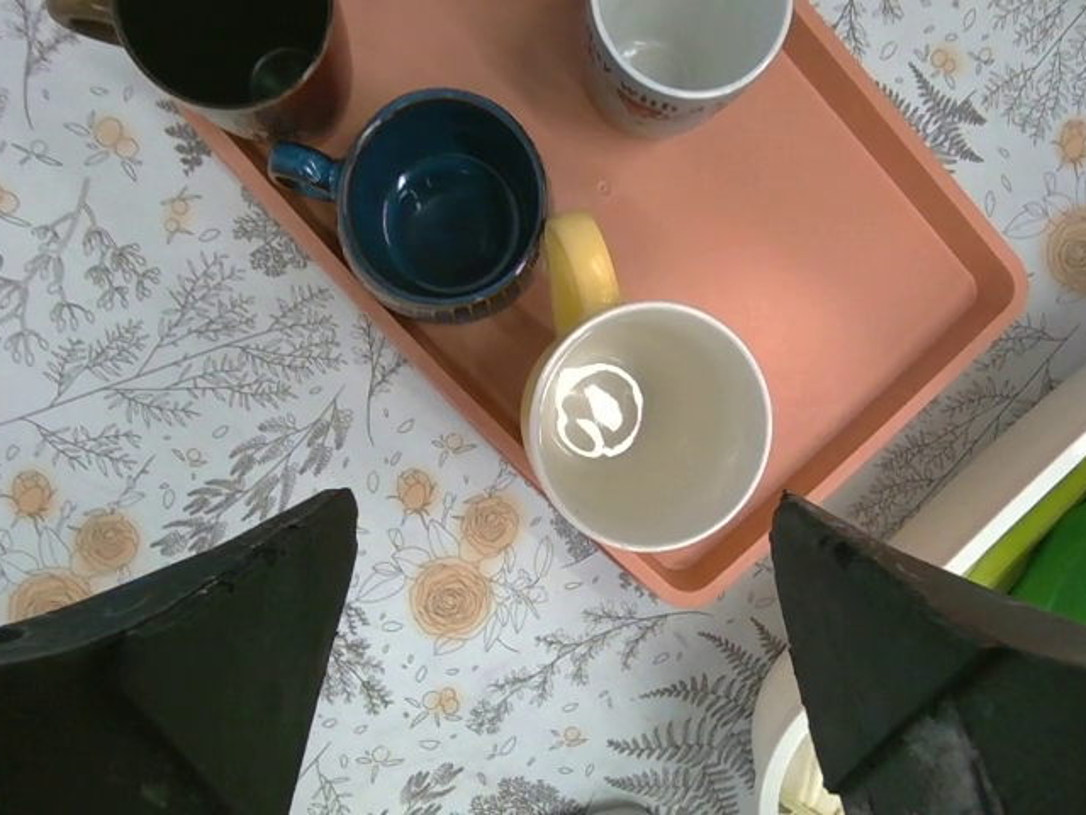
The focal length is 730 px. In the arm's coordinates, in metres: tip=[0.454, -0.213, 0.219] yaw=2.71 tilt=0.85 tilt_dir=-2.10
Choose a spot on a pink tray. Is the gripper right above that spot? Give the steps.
Pink tray: at (788, 219)
Where the gripper would land: (532, 465)
Error right in the image ~ 0.126 m
Error up in the image ~ 0.104 m
Image right, in the arm's axes = (cos(yaw), sin(yaw)) = (cos(2.71), sin(2.71)) = (-0.908, 0.418)
Image up, in the arm's axes = (-sin(yaw), cos(yaw)) = (-0.418, -0.908)
Move = error right * image right + error up * image up = 0.126 * (-0.908, 0.418) + 0.104 * (-0.418, -0.908) = (-0.158, -0.042) m
Target = tip + move = (0.454, -0.213) + (-0.158, -0.042) = (0.296, -0.255) m
Length of the move = sqrt((-0.158)**2 + (-0.042)**2) = 0.163 m
Lined up (within 0.02 m)? 0.163 >= 0.02, so no
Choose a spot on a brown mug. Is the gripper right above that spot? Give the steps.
Brown mug: at (248, 58)
Where the gripper would land: (532, 465)
Error right in the image ~ -0.109 m
Error up in the image ~ 0.156 m
Image right, in the arm's axes = (cos(yaw), sin(yaw)) = (cos(2.71), sin(2.71)) = (-0.908, 0.418)
Image up, in the arm's axes = (-sin(yaw), cos(yaw)) = (-0.418, -0.908)
Move = error right * image right + error up * image up = -0.109 * (-0.908, 0.418) + 0.156 * (-0.418, -0.908) = (0.034, -0.187) m
Target = tip + move = (0.454, -0.213) + (0.034, -0.187) = (0.488, -0.400) m
Length of the move = sqrt(0.034**2 + (-0.187)**2) = 0.190 m
Lined up (within 0.02 m)? 0.190 >= 0.02, so no
